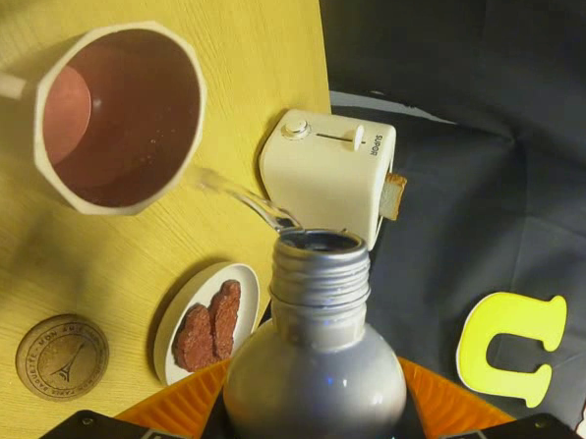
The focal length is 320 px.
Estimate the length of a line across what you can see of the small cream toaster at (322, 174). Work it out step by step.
True span: about 19.6 cm
Edge pixels: (257, 161), (397, 189)
Apparent span = sqrt((397 - 257)^2 + (189 - 161)^2) = 143 px
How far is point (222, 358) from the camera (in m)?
0.391
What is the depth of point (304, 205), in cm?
44.3
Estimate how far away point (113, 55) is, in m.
0.104
